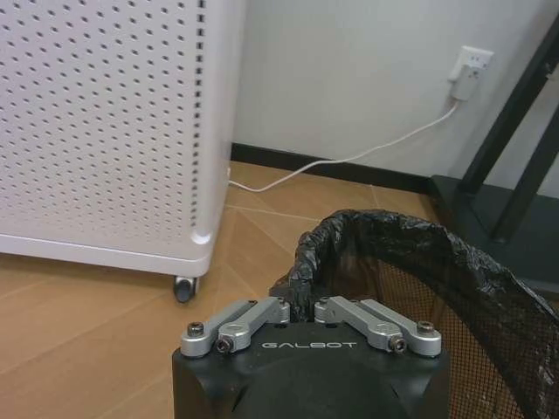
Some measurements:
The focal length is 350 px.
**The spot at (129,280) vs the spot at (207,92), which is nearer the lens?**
The spot at (207,92).

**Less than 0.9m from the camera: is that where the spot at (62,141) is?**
Yes.

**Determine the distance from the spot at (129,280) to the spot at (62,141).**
Roughly 0.295m.

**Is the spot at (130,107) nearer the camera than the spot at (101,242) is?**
Yes.

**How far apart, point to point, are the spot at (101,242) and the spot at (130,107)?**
Roughly 0.247m.

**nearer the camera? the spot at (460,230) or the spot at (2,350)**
The spot at (2,350).

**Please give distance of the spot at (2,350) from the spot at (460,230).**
Roughly 0.922m.

